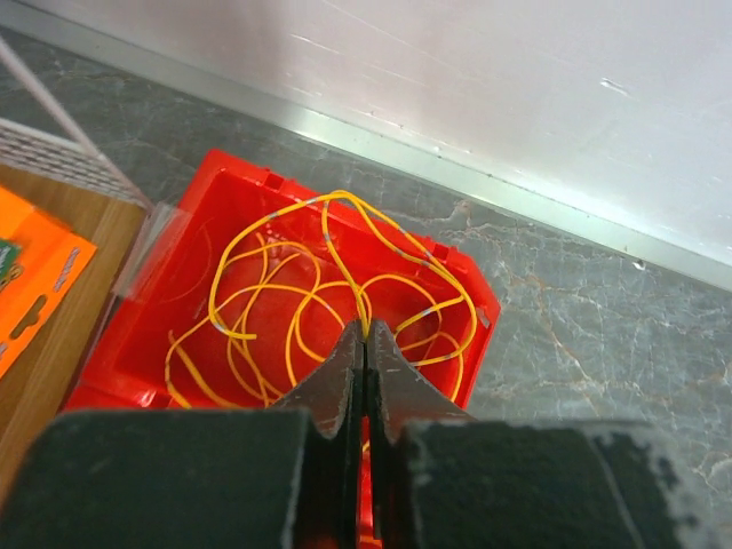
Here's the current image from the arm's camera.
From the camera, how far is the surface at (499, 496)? 3.0 cm
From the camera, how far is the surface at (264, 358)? 27.0 cm
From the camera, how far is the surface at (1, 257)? 21.1 cm
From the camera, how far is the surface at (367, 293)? 28.1 cm
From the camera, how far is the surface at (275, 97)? 32.5 cm
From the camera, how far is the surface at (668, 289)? 33.0 cm
